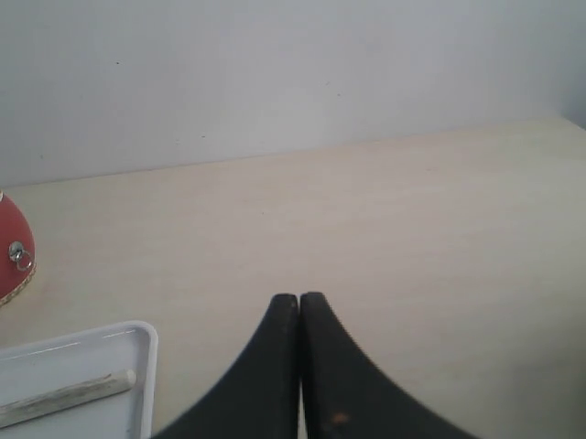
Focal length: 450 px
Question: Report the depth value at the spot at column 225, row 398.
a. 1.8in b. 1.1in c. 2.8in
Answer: c

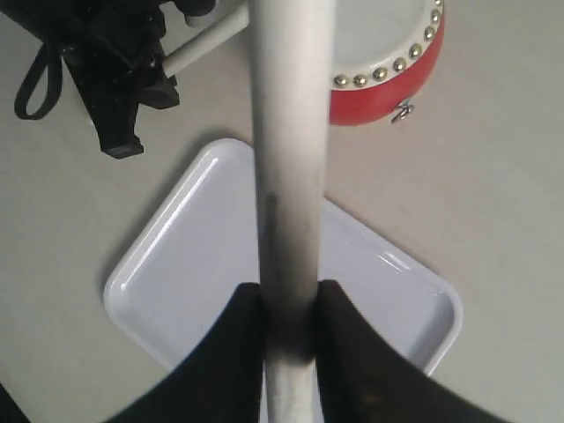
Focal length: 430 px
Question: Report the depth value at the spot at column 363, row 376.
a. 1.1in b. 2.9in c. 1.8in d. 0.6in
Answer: b

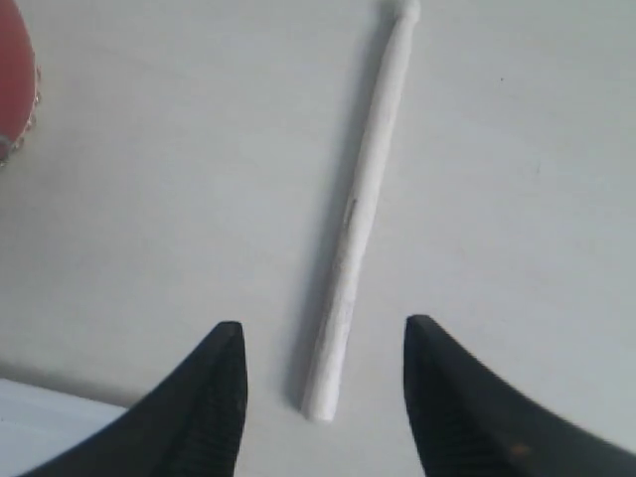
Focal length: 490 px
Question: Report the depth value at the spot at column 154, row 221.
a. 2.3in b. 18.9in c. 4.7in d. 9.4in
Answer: d

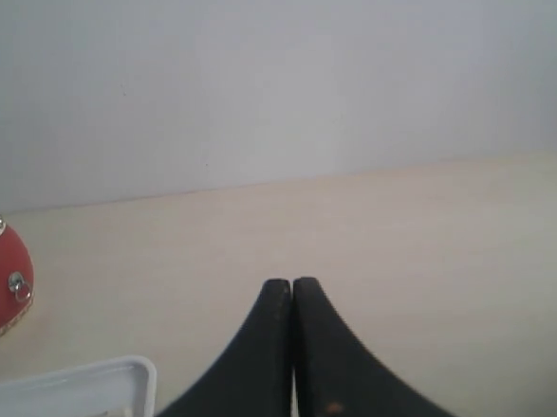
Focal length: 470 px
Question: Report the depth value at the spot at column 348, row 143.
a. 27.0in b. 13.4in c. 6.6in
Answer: a

